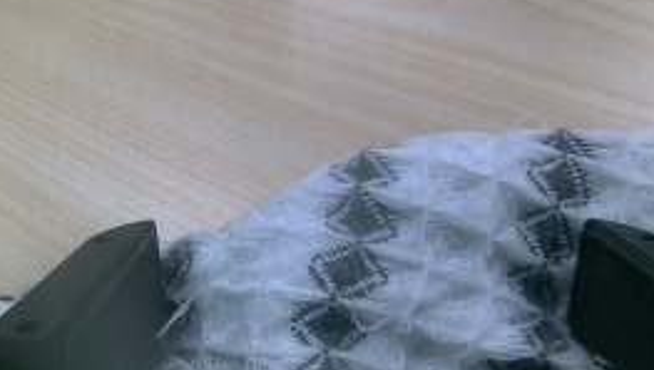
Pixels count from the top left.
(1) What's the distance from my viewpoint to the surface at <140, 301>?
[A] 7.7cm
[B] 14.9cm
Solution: A
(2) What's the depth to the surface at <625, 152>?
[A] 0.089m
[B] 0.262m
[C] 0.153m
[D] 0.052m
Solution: A
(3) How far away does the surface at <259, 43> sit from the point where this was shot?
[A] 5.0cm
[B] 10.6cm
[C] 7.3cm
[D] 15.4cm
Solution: D
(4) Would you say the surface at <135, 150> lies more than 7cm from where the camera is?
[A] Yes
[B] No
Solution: A
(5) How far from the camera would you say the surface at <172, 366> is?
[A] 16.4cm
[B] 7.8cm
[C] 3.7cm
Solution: B
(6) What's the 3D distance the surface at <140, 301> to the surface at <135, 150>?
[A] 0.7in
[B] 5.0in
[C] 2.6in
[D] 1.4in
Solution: C
